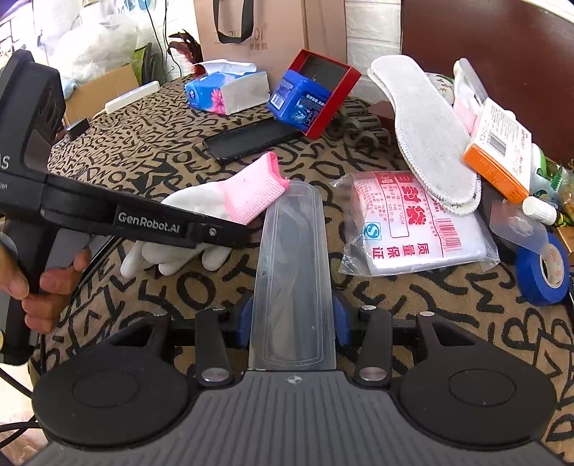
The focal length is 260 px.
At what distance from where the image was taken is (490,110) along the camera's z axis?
197 millimetres

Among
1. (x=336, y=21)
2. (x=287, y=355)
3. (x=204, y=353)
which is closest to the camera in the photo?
(x=204, y=353)

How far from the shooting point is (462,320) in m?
0.142

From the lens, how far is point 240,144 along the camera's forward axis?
0.317m

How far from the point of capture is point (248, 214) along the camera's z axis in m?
0.201

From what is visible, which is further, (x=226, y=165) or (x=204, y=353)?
(x=226, y=165)

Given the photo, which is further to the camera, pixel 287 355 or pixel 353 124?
pixel 353 124

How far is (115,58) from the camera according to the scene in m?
0.730

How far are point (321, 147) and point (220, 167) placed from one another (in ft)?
0.392

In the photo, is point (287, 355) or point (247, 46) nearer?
point (287, 355)

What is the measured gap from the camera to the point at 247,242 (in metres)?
0.197

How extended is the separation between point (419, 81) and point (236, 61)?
0.373 m

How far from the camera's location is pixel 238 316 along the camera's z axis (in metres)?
0.095

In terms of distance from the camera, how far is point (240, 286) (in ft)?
0.586

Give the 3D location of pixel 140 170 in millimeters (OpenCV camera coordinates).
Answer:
(-211, -83, 314)

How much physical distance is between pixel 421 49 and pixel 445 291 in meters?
0.379

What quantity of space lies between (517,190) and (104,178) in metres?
0.490

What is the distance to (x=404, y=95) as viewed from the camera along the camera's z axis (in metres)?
0.229

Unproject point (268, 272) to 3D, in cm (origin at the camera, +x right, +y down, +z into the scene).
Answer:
(-1.4, 2.1, 13.6)

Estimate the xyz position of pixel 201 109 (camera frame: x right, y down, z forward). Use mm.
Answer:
(-178, -233, 449)

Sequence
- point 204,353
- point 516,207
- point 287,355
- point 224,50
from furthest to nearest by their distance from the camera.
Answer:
point 224,50, point 516,207, point 287,355, point 204,353

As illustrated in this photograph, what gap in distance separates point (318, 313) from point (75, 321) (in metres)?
0.203

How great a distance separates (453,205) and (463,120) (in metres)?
0.107
